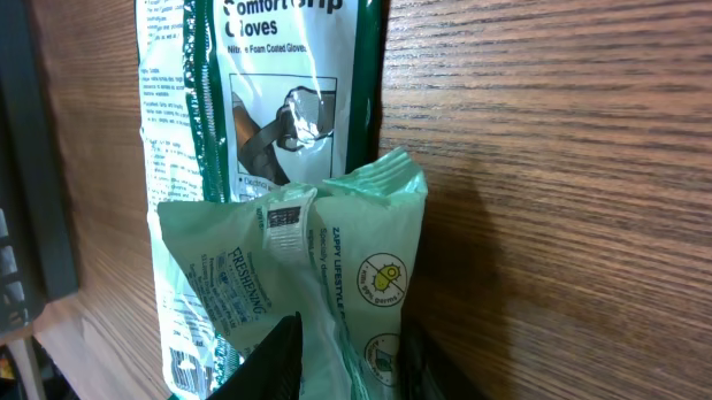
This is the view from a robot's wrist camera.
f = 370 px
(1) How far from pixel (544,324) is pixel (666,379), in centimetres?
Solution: I get 2.6 centimetres.
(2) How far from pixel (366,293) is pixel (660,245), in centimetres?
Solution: I get 6.5 centimetres.
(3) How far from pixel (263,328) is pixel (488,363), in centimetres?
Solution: I get 6.7 centimetres.
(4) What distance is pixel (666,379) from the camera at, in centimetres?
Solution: Approximately 8.5 centimetres.
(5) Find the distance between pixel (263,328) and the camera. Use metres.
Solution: About 0.103 metres from the camera.
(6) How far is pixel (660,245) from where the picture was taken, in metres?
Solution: It's 0.080 metres away.
